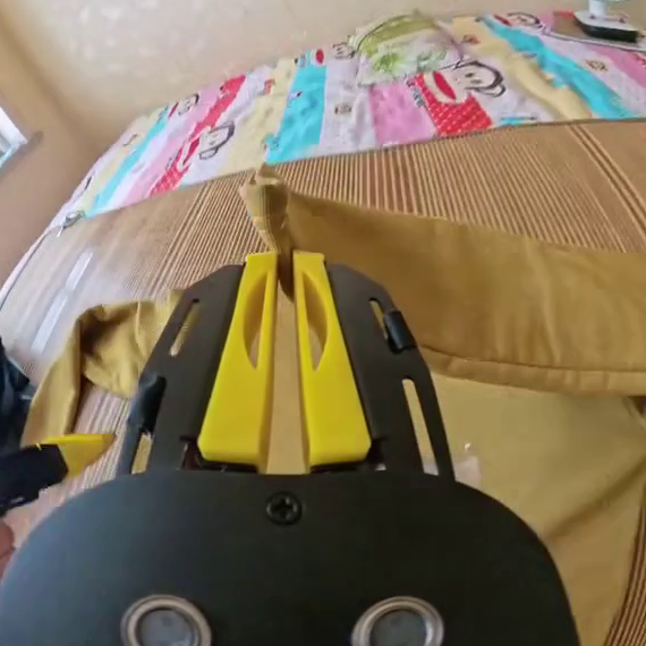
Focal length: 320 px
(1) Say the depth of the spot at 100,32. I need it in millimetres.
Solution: Its depth is about 743 mm.
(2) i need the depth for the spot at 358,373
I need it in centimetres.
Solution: About 7.9 cm from the camera.
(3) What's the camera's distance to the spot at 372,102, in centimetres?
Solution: 59.4 cm, roughly.
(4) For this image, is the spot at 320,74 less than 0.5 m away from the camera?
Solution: no
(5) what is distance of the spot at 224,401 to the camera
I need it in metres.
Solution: About 0.071 m from the camera.
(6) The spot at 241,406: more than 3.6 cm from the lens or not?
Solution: yes
